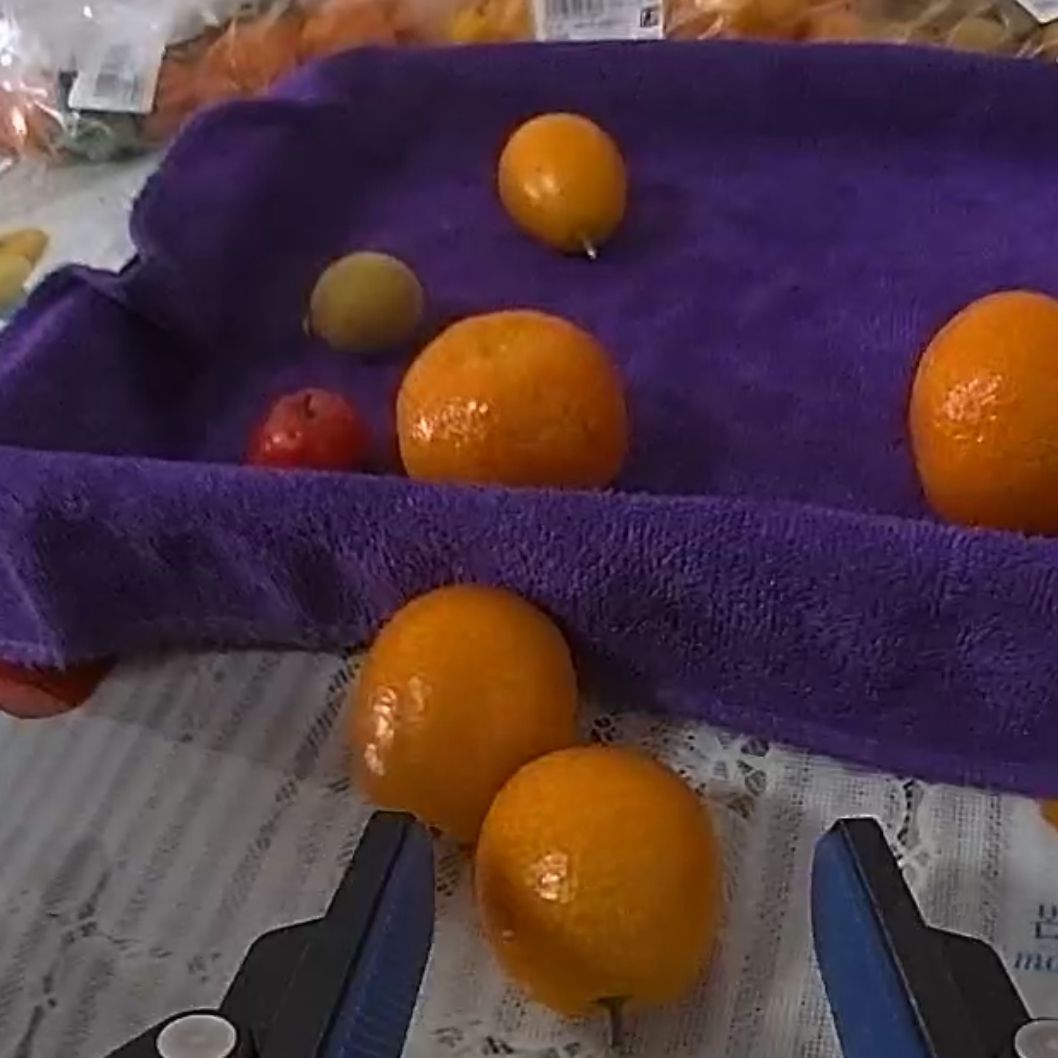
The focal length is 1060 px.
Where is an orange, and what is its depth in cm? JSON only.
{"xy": [594, 877], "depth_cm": 12.1}
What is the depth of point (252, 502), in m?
0.158
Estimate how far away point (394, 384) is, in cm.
22.8
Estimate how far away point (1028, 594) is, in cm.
13.3
